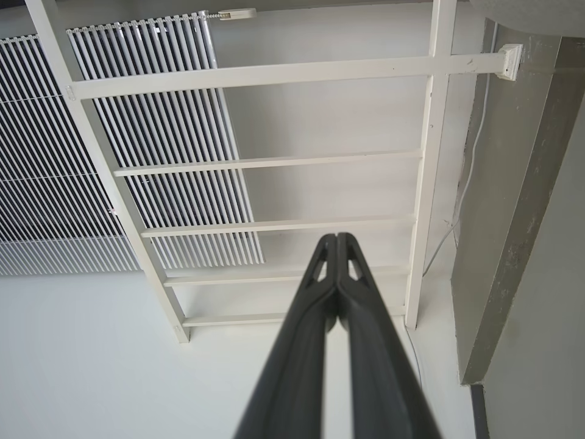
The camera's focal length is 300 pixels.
the spot at pixel (140, 347) vs the spot at pixel (280, 103) depth delta: 25.5 cm
the spot at pixel (507, 97) camera range: 61.5 cm
the spot at pixel (431, 390) distance to camera: 97.3 cm
the spot at pixel (275, 286) camera depth: 113.6 cm
